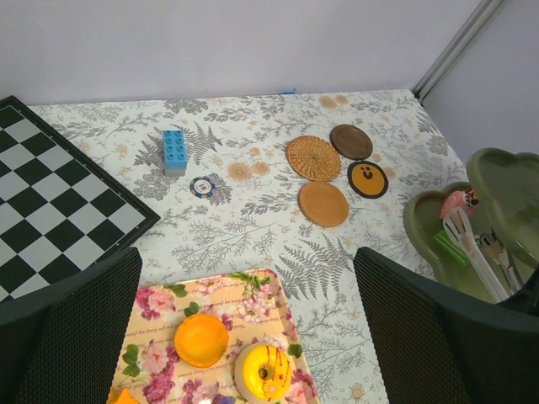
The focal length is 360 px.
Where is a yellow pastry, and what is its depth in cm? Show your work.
Location: (264, 368)
Opposite edges: (235, 373), (291, 373)
Span in pixels = 291 - 235 = 56 px
Real span ≈ 6.7 cm
Distance = focal length * real span / span in pixels = 360 * 6.7 / 56 = 43.1 cm
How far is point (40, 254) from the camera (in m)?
0.445
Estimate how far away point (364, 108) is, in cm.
79.5
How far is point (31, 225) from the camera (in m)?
0.462
